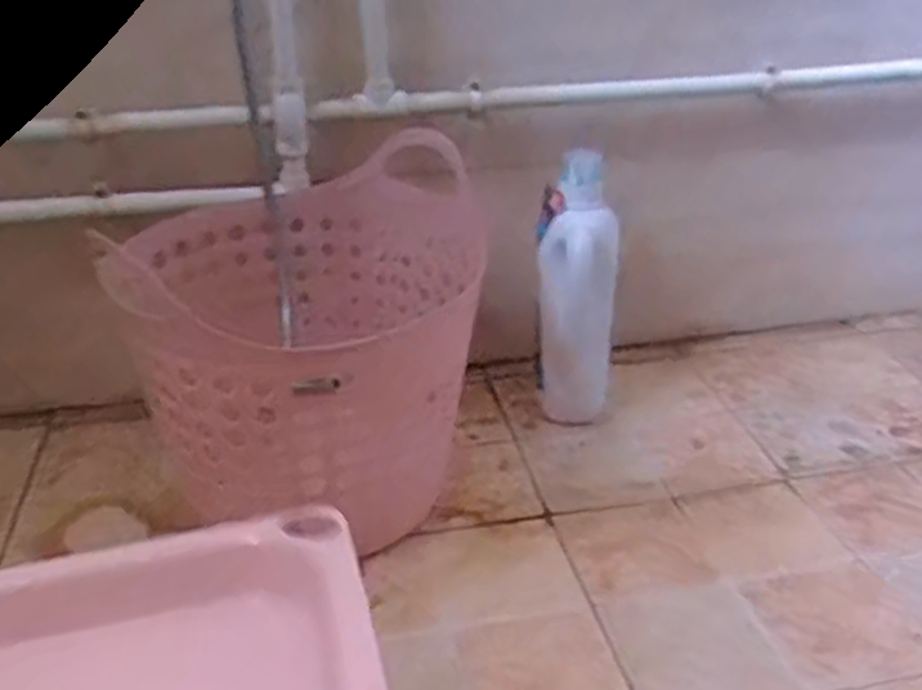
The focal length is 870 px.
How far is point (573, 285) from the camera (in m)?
1.075
